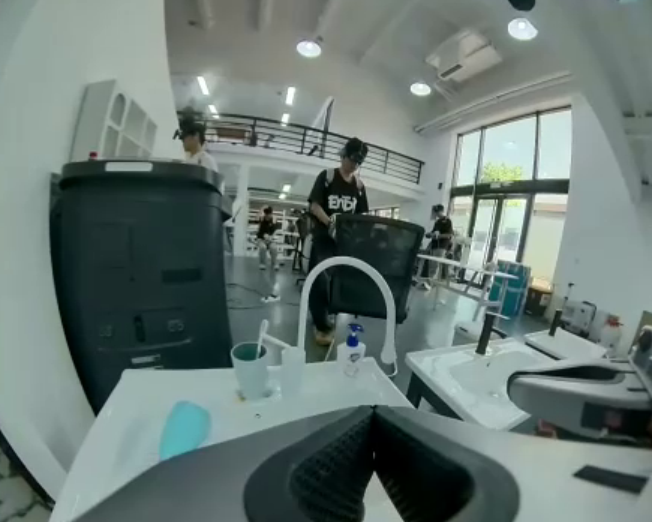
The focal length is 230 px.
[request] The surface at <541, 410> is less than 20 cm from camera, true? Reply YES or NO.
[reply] YES
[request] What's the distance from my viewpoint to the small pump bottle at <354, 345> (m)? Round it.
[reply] 0.54 m
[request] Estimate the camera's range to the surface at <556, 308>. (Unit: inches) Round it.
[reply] 102 in
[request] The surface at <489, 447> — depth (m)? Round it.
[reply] 0.04 m
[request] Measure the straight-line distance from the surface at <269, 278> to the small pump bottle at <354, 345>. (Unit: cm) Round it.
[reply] 337 cm
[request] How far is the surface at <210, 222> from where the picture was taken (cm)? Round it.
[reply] 71 cm
